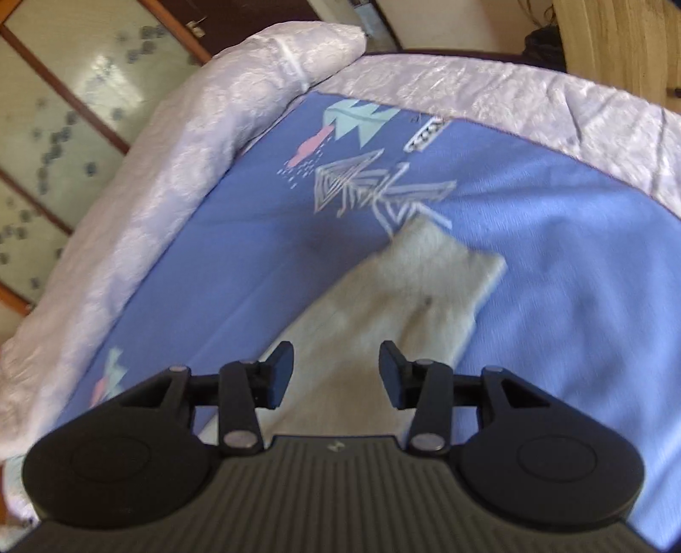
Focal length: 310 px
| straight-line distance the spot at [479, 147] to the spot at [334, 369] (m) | 0.213 |
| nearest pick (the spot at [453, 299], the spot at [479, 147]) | spot at [453, 299] |
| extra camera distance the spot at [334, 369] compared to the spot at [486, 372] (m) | 0.127 |
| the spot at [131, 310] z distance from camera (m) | 0.466 |
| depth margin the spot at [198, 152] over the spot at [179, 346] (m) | 0.167 |
